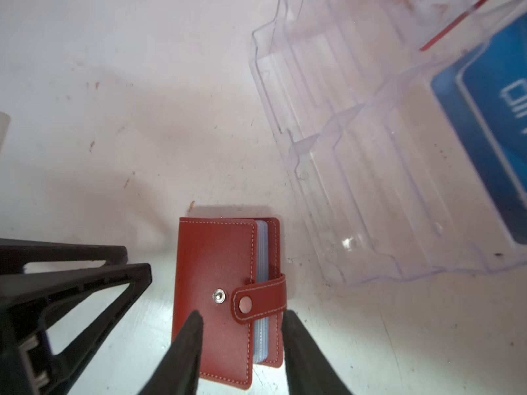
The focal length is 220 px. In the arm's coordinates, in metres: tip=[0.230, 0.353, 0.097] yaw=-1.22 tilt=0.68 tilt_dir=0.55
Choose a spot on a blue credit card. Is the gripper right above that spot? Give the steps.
Blue credit card: pixel (501, 92)
Spot straight below the gripper: (249, 297)
Error right in the image ≈ 0.117 m
Error up in the image ≈ 0.091 m
Image right, in the arm's axes = (cos(yaw), sin(yaw)) = (cos(-1.22), sin(-1.22)) = (0.344, -0.939)
Image up, in the arm's axes = (-sin(yaw), cos(yaw)) = (0.939, 0.344)
Move = error right × image right + error up × image up = 0.117 × (0.344, -0.939) + 0.091 × (0.939, 0.344) = (0.126, -0.079) m
Target = tip + move = (0.230, 0.353) + (0.126, -0.079) = (0.356, 0.274) m
Distance to move = √(0.126² + (-0.079)²) = 0.149 m
Lined up (within 0.02 m)? 0.149 ≥ 0.02, so no
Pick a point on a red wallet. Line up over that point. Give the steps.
Red wallet: pixel (216, 264)
Spot straight below the gripper: (249, 297)
Error right in the image ≈ -0.026 m
Error up in the image ≈ 0.017 m
Image right, in the arm's axes = (cos(yaw), sin(yaw)) = (cos(-1.22), sin(-1.22)) = (0.344, -0.939)
Image up, in the arm's axes = (-sin(yaw), cos(yaw)) = (0.939, 0.344)
Move = error right × image right + error up × image up = -0.026 × (0.344, -0.939) + 0.017 × (0.939, 0.344) = (0.007, 0.030) m
Target = tip + move = (0.230, 0.353) + (0.007, 0.030) = (0.237, 0.383) m
Distance to move = √(0.007² + 0.030²) = 0.031 m
Lined up to begin with (within 0.02 m)? 0.031 ≥ 0.02, so no
